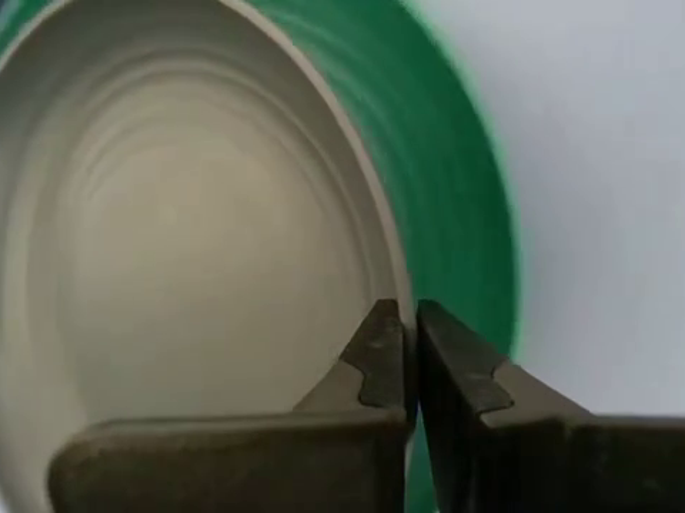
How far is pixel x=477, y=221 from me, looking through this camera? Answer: Depth: 15.3 centimeters.
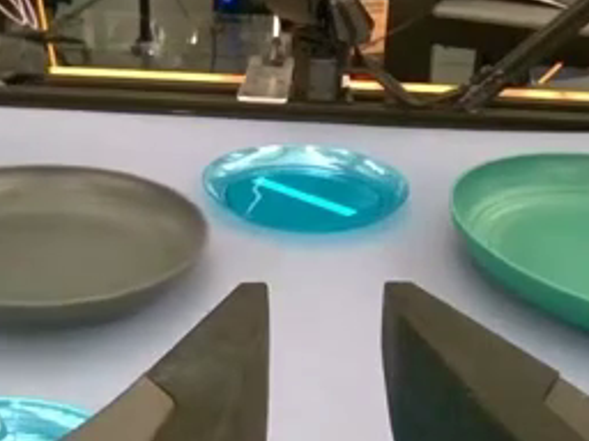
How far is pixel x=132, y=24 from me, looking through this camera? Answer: Depth: 319.1 centimeters.
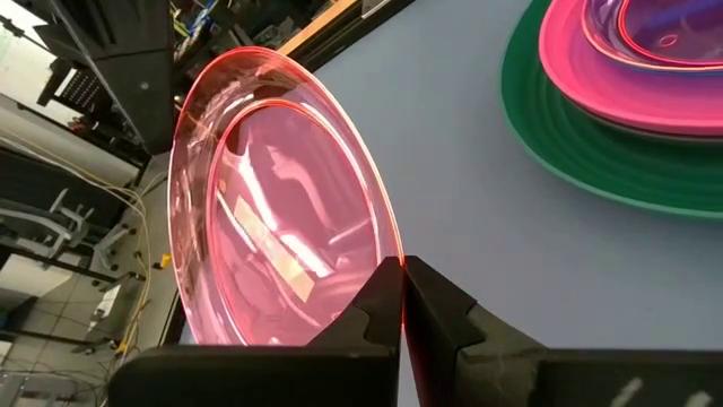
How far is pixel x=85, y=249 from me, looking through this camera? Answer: Depth: 354.7 centimeters.
